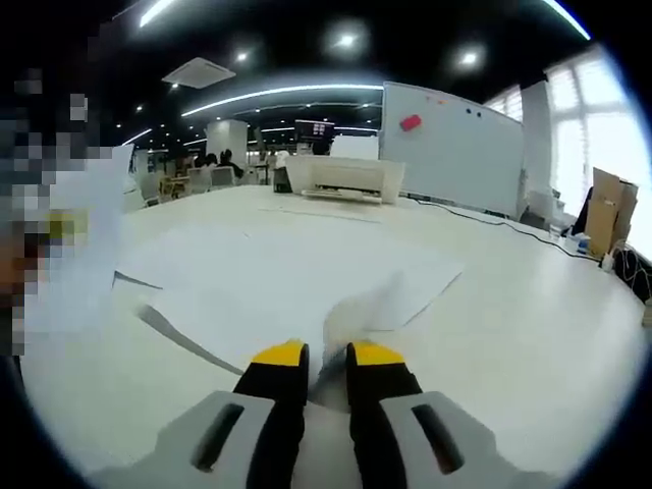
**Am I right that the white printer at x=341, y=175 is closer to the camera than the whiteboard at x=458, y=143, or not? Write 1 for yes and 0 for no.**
1

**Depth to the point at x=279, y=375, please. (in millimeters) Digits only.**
71

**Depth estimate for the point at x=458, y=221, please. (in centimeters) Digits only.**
56

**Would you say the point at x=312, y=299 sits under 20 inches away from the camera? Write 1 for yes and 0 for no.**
1

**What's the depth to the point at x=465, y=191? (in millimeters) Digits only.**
939

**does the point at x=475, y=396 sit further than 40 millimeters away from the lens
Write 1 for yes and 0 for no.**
1

